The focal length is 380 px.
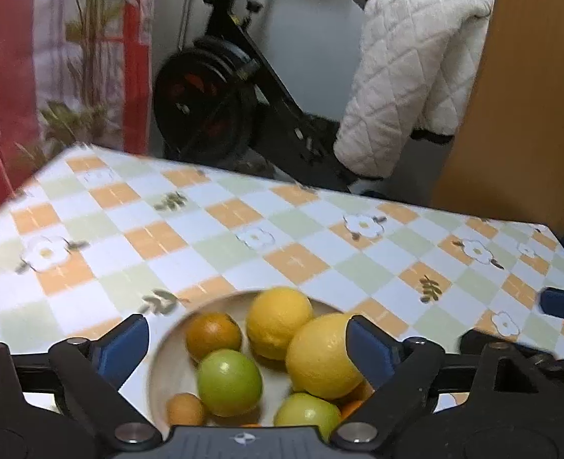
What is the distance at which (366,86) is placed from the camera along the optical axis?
0.845 m

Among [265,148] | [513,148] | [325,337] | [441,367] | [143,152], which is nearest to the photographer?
[441,367]

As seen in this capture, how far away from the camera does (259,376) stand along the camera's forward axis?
24.7 cm

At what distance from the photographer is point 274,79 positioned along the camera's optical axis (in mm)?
1145

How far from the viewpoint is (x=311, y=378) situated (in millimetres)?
235

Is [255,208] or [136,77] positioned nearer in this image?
[255,208]

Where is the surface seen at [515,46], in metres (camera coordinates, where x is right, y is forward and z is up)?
(0.439, 0.540, 0.332)

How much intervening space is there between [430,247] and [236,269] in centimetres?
27.2

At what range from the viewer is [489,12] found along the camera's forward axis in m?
0.723

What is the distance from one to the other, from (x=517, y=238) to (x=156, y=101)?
52.35 inches

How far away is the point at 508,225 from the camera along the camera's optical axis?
596 mm

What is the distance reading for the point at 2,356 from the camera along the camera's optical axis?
7.2 cm

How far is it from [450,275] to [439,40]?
21.89 inches

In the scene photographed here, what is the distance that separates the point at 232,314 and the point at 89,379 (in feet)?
0.822

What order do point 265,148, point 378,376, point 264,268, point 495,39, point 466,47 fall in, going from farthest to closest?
point 265,148, point 466,47, point 495,39, point 264,268, point 378,376

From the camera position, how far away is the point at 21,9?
0.580 metres

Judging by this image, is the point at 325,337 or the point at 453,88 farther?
the point at 453,88

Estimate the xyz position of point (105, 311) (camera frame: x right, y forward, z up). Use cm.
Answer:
(-16.0, 31.2, -7.5)

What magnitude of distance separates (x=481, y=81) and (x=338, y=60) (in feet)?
2.597

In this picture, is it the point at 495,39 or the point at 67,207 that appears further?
the point at 495,39

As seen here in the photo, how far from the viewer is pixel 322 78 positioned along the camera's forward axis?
1362 mm

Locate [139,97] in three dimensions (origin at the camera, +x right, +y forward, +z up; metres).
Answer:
(-0.425, 1.043, 0.405)

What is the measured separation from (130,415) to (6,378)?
33mm
